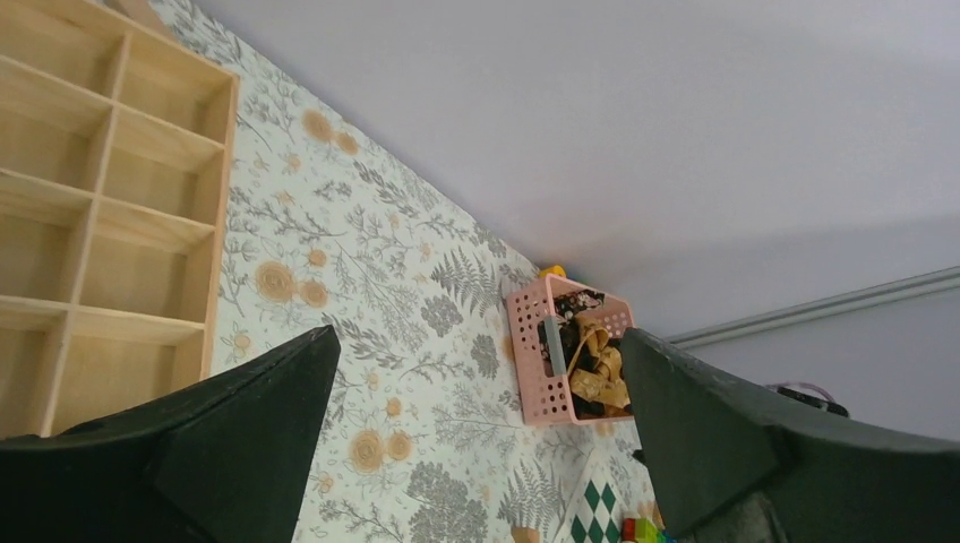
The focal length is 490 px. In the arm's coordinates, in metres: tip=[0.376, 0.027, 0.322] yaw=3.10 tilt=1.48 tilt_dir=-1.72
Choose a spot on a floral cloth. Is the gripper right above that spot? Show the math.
Floral cloth: pixel (358, 255)
Spot straight below the gripper: (129, 463)
Gap right in the picture ≈ 0.143 m
Gap up in the picture ≈ 0.241 m
Picture right, in the arm's axes = (cos(yaw), sin(yaw)) = (cos(3.10), sin(3.10)) = (-0.999, 0.042)
Picture up, in the arm's axes = (-sin(yaw), cos(yaw)) = (-0.042, -0.999)
Move = gap right × picture right + gap up × picture up = 0.143 × (-0.999, 0.042) + 0.241 × (-0.042, -0.999) = (-0.153, -0.235) m
Goal = tip + move = (0.376, 0.027) + (-0.153, -0.235) = (0.223, -0.208) m
Distance to move = √((-0.153)² + (-0.235)²) = 0.280 m
Lined up (within 0.02 m)? 0.280 ≥ 0.02, so no
